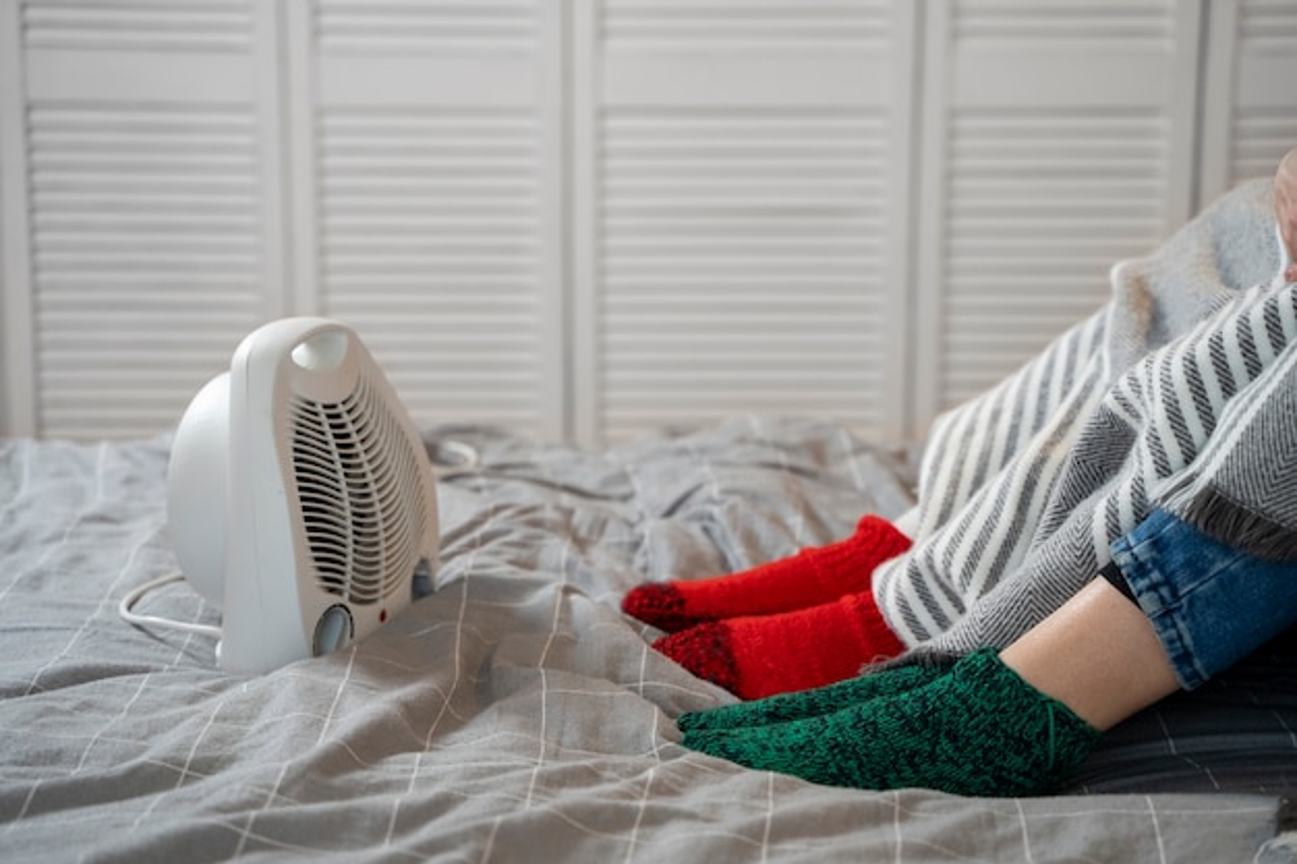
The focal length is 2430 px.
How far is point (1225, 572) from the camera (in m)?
1.39
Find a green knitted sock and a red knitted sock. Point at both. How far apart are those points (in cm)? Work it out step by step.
Green knitted sock: pixel (925, 738), depth: about 138.1 cm
Red knitted sock: pixel (771, 583), depth: about 171.7 cm
Offset across the image: about 9.7 cm
Depth offset = 171.7 - 138.1 = 33.6 cm
Total distance = sqrt(offset across the image^2 + depth offset^2) = sqrt(9.7^2 + 33.6^2) = 35.0 cm
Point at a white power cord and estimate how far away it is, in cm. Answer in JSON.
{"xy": [156, 618], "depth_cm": 162.3}
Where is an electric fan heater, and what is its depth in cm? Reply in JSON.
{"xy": [301, 496], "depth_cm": 153.8}
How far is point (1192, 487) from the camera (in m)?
1.39
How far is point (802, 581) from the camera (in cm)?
172.1
